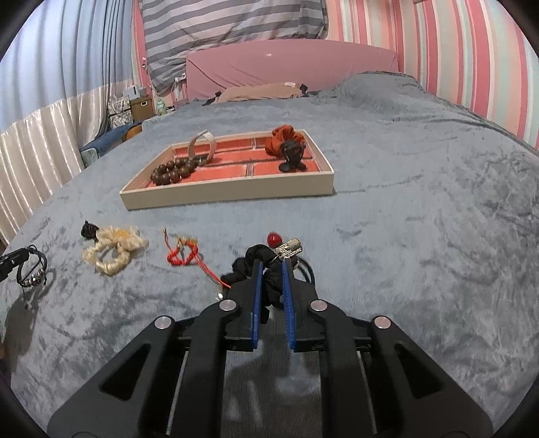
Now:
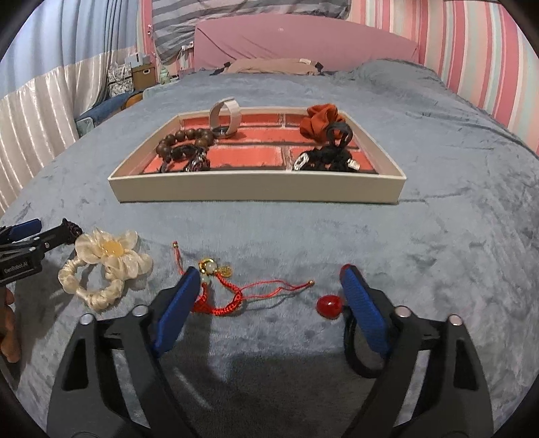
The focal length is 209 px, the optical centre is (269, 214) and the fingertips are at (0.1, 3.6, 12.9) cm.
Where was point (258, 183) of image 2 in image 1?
[223, 188]
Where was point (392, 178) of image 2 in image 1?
[321, 174]
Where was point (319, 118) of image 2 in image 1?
[277, 138]
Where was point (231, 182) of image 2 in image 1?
[204, 188]
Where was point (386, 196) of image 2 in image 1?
[321, 188]
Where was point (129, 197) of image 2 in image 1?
[134, 206]
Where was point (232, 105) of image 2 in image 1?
[208, 135]
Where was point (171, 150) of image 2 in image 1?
[163, 177]
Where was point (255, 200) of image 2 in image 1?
[221, 201]
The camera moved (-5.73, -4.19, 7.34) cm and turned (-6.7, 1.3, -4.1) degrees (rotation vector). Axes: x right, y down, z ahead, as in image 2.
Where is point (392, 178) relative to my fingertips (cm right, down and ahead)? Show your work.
Match in image 1: (321, 174)
Lens distortion: too large to triangulate
Depth by eye ≈ 18.1 cm
Right of the camera ≈ 12.3 cm
Down from the camera ≈ -3.6 cm
Offset = (right, down, depth) - fingertips = (12.3, -3.6, 18.1) - (0.1, 3.6, 12.9) = (12.2, -7.2, 5.2) cm
Is that point where the fingertips would close? no
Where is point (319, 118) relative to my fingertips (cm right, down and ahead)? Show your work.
Match in image 1: (277, 138)
Lens distortion: too large to triangulate
Depth by eye ≈ 29.5 cm
Right of the camera ≈ 7.8 cm
Down from the camera ≈ -15.0 cm
Offset = (right, down, depth) - fingertips = (7.8, -15.0, 29.5) - (0.1, 3.6, 12.9) = (7.7, -18.6, 16.6) cm
Is that point where the fingertips would close? no
